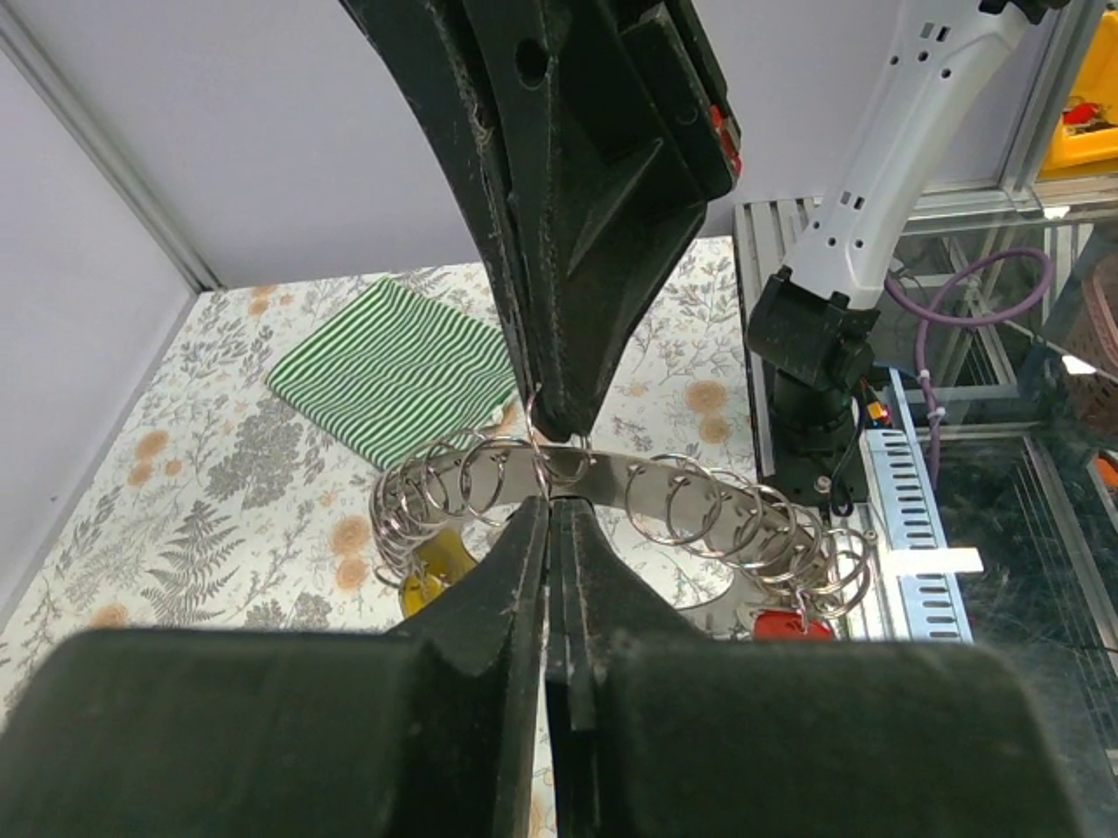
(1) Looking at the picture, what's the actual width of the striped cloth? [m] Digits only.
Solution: 0.194
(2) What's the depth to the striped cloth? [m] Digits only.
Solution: 0.731
